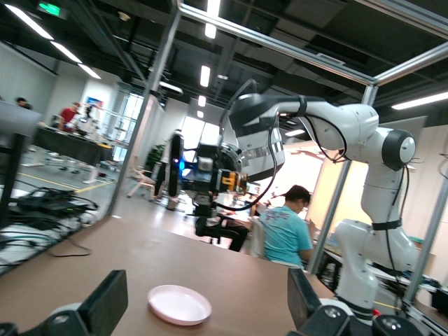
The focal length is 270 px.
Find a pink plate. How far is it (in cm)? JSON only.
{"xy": [178, 304], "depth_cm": 79.4}
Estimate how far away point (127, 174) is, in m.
1.39
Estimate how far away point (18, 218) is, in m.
1.00
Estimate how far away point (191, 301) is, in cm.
83.2
